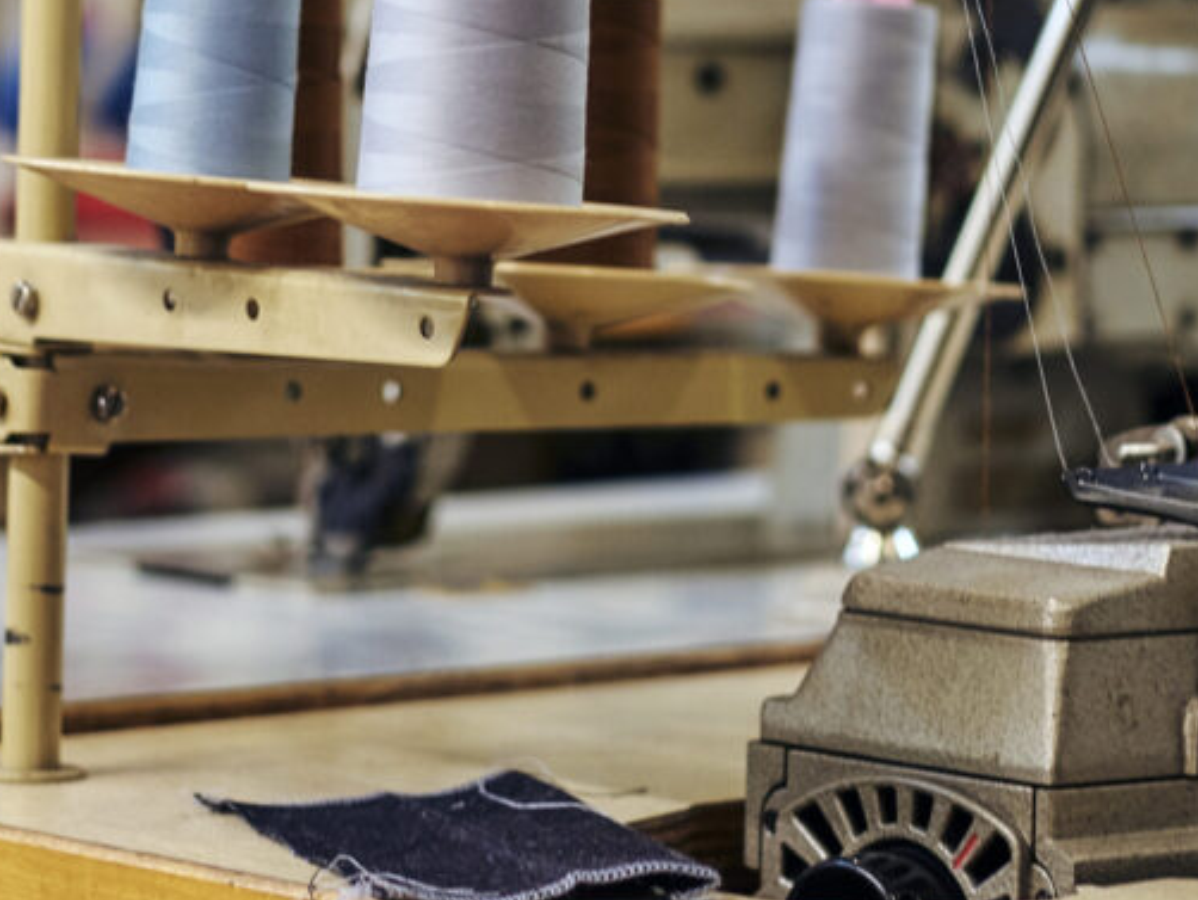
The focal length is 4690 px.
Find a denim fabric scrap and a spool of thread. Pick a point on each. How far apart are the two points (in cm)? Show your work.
Denim fabric scrap: pixel (478, 848), depth ≈ 174.7 cm
Spool of thread: pixel (478, 25), depth ≈ 181.1 cm
Gap across the image ≈ 30.9 cm
Depth gap = 181.1 - 174.7 = 6.4 cm
Total distance = √(gap across the image² + depth gap²) = √(30.9² + 6.4²) = 31.6 cm
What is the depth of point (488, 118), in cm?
180.4
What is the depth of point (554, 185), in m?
1.822
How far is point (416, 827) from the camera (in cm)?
178.0
